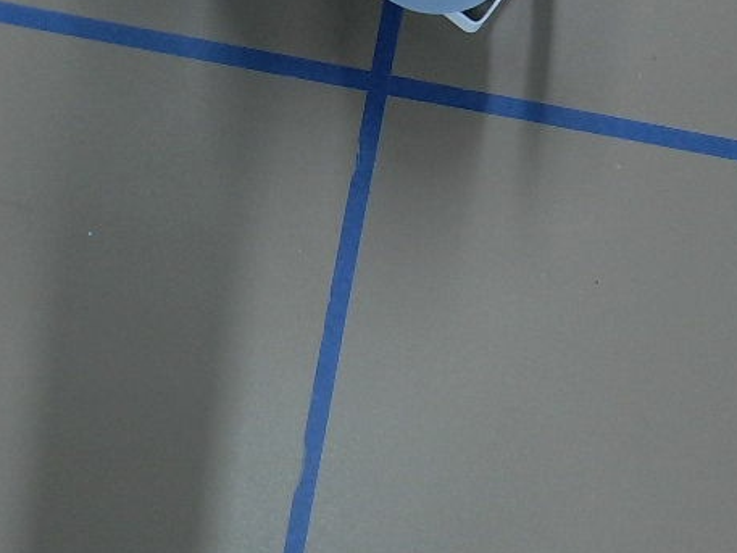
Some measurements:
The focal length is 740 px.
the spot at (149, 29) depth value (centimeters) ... 36.6
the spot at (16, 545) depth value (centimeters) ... 38.5
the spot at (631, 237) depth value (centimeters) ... 38.5
